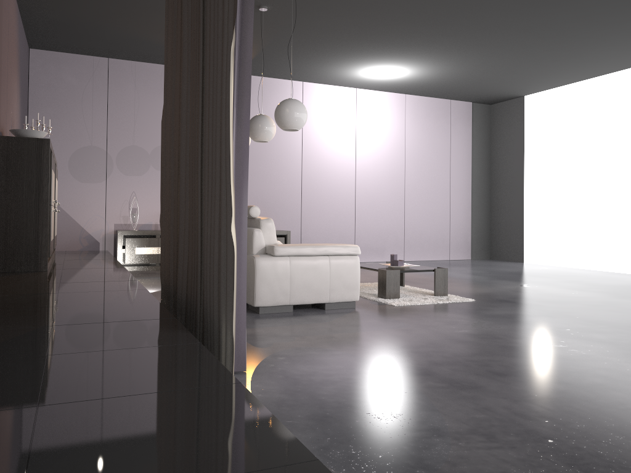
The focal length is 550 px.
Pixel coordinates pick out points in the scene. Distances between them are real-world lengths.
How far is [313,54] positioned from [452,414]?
614 cm

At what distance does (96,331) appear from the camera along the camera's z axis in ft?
7.05

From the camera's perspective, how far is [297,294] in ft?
14.3

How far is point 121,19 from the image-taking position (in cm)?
623

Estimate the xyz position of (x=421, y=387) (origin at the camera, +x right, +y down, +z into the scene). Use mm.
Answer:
(476, 799, 2446)

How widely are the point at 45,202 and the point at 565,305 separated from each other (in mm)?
4544

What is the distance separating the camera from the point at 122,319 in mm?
2380

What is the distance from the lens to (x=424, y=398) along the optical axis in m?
2.30

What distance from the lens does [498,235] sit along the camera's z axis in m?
10.4

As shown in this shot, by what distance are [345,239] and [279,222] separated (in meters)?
1.23

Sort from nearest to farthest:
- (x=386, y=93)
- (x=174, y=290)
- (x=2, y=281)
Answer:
(x=174, y=290)
(x=2, y=281)
(x=386, y=93)

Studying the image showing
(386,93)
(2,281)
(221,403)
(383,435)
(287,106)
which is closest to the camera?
(221,403)

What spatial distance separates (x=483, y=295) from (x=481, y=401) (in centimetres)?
331

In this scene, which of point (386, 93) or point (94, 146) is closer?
point (94, 146)

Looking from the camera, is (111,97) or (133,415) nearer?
(133,415)

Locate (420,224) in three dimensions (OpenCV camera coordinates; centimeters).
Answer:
(191, 27, 990)

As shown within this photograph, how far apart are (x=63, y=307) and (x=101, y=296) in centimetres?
39

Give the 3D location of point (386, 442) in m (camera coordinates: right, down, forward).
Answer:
(0.24, 0.79, 1.84)

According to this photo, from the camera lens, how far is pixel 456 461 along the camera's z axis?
1703 millimetres

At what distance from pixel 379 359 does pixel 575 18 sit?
496 cm

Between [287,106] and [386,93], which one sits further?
[386,93]

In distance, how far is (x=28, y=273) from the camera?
14.0ft

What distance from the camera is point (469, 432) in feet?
6.37
